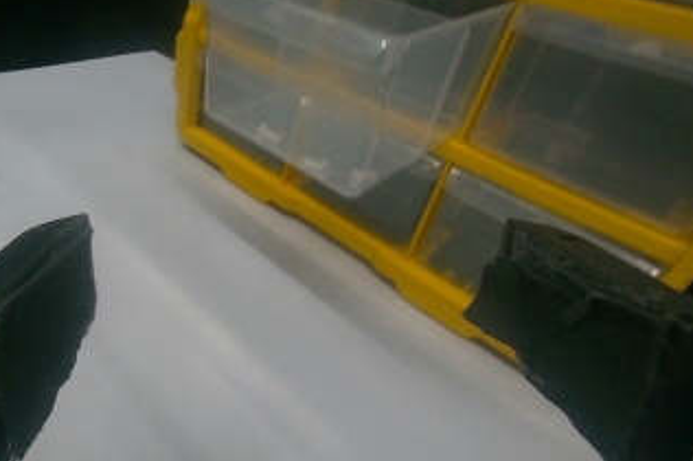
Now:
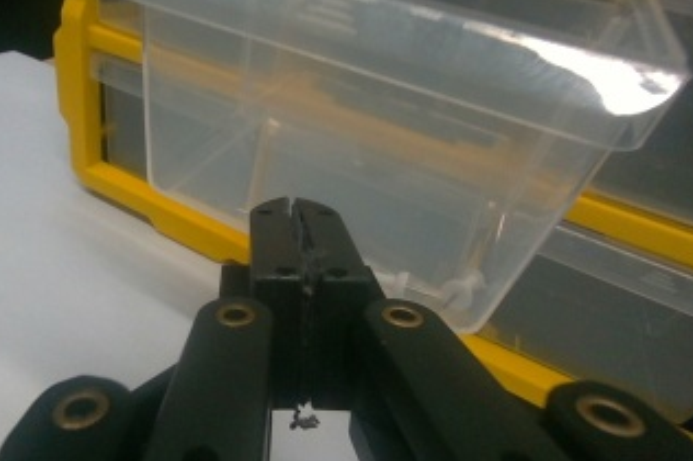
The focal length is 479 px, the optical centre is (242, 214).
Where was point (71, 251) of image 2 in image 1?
[164, 179]
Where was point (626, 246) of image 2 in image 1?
[522, 199]
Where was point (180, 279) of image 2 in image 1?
[232, 207]
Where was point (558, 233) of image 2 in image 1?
[477, 186]
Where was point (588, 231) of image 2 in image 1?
[498, 186]
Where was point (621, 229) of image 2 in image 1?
[517, 185]
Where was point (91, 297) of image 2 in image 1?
[170, 206]
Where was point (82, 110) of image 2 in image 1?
[188, 86]
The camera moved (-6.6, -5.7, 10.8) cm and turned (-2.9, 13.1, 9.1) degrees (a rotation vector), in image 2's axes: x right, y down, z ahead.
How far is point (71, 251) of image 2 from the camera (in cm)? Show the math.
Same point in image 1: (164, 179)
Lens distortion: small
Without the rotation = (164, 179) rotated by (2.9, -13.1, -9.1) degrees = (38, 174)
Parallax in y = 174 - 251 = -77 px
Pixels from centre = 174 - 214 = -40 px
Depth = (focal length * move down - pixels from centre * move ahead) / parallax = (479 * (-5.7) - (-40) * 10.8) / (-77) = (-2730.3 - (-432)) / (-77) = -2298.3 / (-77) = 29.8 cm
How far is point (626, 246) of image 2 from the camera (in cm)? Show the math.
Same point in image 1: (522, 199)
Lens distortion: small
Without the rotation = (522, 199) rotated by (2.9, -13.1, -9.1) degrees = (385, 145)
Parallax in x = 385 - 626 = -241 px
Pixels from centre = 385 - 242 = 143 px
Depth = (focal length * move right - pixels from centre * move ahead) / parallax = (479 * (-6.6) - 143 * 10.8) / (-241) = (-3161.4 - 1544.4) / (-241) = -4705.8 / (-241) = 19.5 cm
